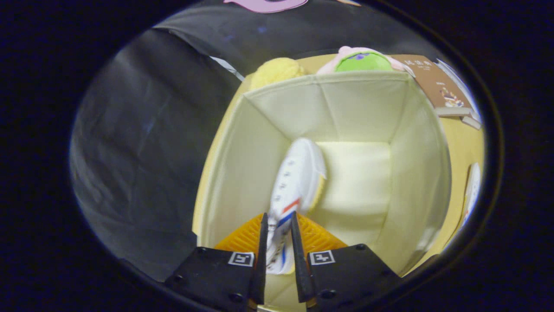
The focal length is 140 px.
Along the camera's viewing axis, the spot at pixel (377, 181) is nineteen centimetres out.
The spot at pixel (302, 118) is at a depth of twenty centimetres.
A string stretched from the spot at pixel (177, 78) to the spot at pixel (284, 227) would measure seventy-two centimetres.
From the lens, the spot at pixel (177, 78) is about thirty-eight centimetres away.
